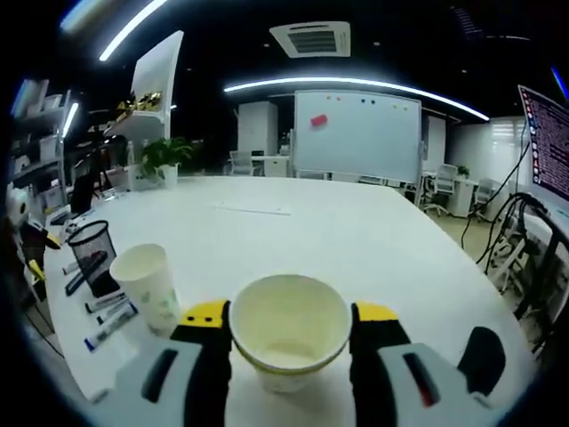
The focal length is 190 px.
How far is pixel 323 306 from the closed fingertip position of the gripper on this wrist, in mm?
20

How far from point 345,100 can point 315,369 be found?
134.1 centimetres

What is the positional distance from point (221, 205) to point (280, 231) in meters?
0.276

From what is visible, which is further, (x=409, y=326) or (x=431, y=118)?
(x=431, y=118)

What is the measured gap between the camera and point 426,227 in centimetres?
43.3

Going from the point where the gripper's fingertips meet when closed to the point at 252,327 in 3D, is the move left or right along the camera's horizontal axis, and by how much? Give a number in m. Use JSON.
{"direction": "left", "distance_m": 0.038}

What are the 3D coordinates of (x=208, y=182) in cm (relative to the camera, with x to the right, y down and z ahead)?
(-49.2, -18.2, 101.6)

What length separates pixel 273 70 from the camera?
2.994 meters

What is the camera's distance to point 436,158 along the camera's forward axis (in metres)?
4.184

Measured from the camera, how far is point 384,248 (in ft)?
1.103

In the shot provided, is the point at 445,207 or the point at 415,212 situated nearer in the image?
the point at 415,212

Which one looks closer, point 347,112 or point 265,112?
point 347,112

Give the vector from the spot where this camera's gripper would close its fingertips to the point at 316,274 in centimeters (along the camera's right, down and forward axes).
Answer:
(2.4, 3.5, 14.0)

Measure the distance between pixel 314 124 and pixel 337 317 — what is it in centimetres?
127.2

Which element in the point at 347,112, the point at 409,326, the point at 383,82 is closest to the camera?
the point at 409,326

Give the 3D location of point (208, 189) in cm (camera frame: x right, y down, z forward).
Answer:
(-40.6, -12.0, 84.0)

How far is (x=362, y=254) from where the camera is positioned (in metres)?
0.318

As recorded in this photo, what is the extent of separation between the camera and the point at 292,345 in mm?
114

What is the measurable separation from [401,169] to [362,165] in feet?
0.916

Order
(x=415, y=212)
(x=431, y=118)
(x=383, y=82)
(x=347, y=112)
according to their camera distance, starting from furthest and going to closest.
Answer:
(x=431, y=118)
(x=383, y=82)
(x=347, y=112)
(x=415, y=212)

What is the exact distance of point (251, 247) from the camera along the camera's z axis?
13.47 inches

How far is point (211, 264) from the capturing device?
28.0cm

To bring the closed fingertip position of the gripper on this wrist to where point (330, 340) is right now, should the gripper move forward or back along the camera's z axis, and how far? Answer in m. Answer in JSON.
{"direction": "back", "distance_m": 0.030}

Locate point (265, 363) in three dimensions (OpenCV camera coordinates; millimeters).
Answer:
(-13, 72, 68)

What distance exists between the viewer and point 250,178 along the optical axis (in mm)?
1111

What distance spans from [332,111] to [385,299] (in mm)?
1213

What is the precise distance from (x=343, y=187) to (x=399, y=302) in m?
0.753
